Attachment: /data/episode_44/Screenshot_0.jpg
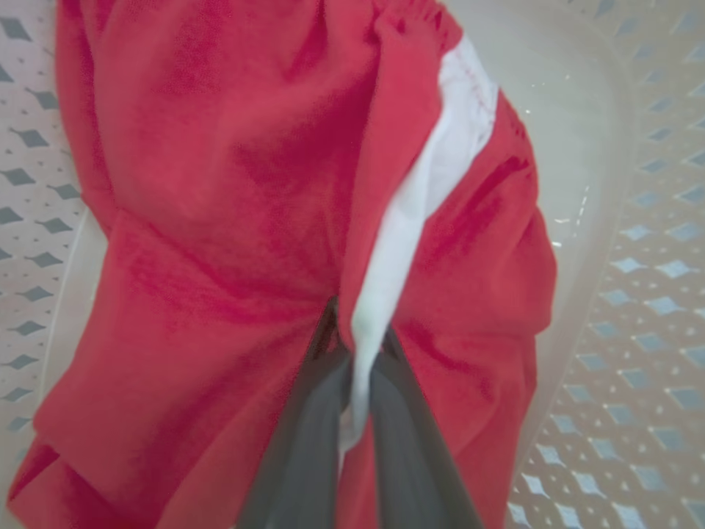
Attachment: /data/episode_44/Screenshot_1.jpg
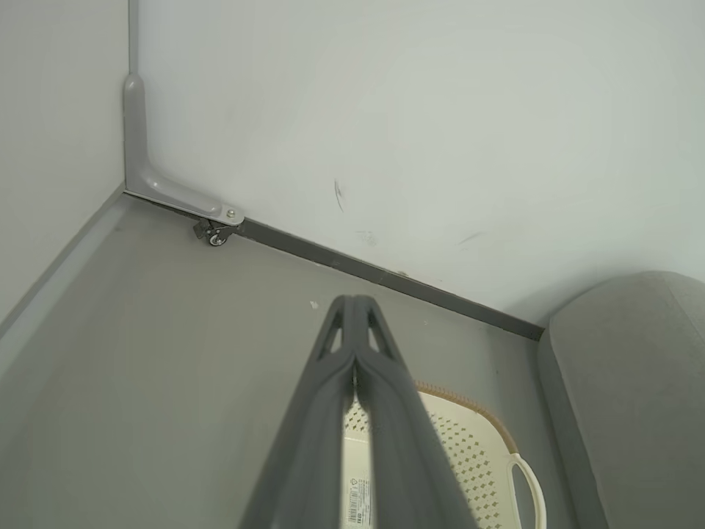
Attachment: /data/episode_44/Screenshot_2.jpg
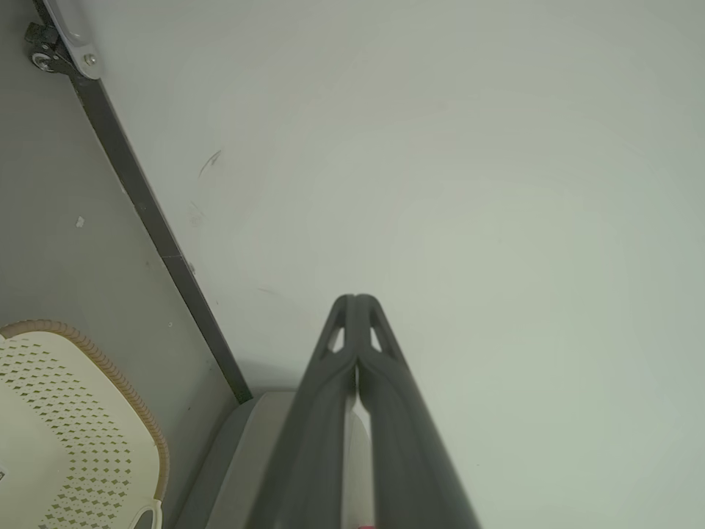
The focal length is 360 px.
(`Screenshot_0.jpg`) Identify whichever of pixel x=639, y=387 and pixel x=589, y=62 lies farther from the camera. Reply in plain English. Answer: Pixel x=589, y=62 is the farther one.
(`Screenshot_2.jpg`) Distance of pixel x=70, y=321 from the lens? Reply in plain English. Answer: Somewhere near 50 cm.
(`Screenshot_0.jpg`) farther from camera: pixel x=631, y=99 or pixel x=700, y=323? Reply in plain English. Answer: That would be pixel x=631, y=99.
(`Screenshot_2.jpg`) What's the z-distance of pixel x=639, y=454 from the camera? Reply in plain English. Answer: Pixel x=639, y=454 sits about 82 cm away.
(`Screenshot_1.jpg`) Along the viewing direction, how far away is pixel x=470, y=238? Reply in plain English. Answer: It's roughly 68 cm from the lens.
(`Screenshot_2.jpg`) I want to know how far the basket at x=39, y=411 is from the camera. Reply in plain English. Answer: It's 43 cm away.
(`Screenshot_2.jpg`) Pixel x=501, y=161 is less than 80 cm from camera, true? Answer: yes
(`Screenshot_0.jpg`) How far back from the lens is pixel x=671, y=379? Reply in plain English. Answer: I'd say 9 cm.
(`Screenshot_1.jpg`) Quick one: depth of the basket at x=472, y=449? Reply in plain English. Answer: 50 cm.
